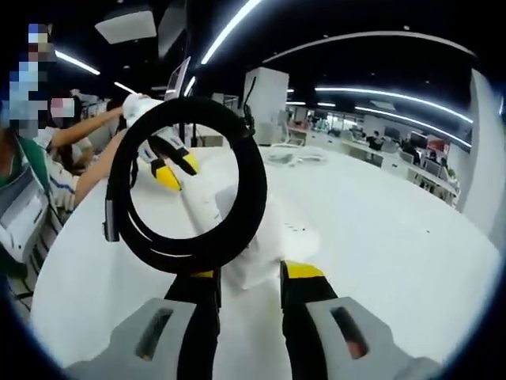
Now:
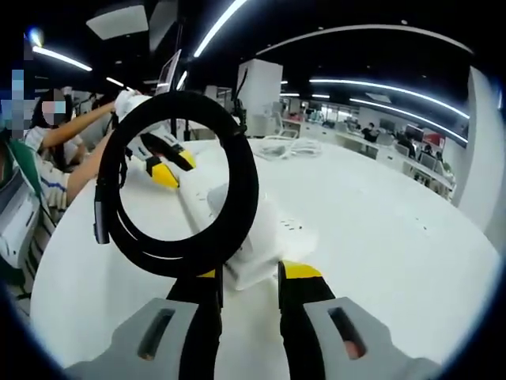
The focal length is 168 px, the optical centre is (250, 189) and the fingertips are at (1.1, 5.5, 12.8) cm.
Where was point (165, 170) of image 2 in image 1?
[169, 173]
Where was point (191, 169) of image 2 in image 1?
[195, 174]
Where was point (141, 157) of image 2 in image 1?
[147, 159]
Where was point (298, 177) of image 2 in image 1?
[304, 183]
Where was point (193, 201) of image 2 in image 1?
[197, 204]
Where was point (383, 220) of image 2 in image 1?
[387, 224]
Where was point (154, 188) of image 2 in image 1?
[159, 190]
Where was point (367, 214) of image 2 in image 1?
[371, 219]
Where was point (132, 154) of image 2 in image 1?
[138, 156]
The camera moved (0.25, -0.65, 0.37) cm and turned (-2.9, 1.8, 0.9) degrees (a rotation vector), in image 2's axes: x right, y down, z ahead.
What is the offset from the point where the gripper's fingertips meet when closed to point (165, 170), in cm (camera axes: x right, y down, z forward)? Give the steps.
Same point in image 1: (169, 173)
Lens distortion: small
With the camera's turn undone = (169, 173) rotated by (2.9, -1.8, -0.9) degrees = (162, 165)
Shift in y = 165 - 170 = -5 px, too small to triangulate
Estimated depth ≈ 24.0 cm
Right of the camera ≈ -13.5 cm
Down from the camera ≈ -3.0 cm
Offset = (right, down, depth) - fingertips = (-13.5, -3.0, 24.0) - (1.1, 5.5, 12.8) = (-14.6, -8.5, 11.2) cm
Would the fingertips close on that exact spot? no
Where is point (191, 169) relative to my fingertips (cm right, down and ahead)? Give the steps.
Same point in image 1: (195, 174)
Lens distortion: small
With the camera's turn undone = (195, 174) rotated by (2.9, -1.8, -0.9) degrees = (188, 166)
Shift in x = 188 - 191 = -3 px, too small to triangulate
Estimated depth ≈ 28.1 cm
Right of the camera ≈ -10.4 cm
Down from the camera ≈ -3.5 cm
Offset = (right, down, depth) - fingertips = (-10.4, -3.5, 28.1) - (1.1, 5.5, 12.8) = (-11.5, -9.0, 15.3) cm
Would the fingertips close on that exact spot? no
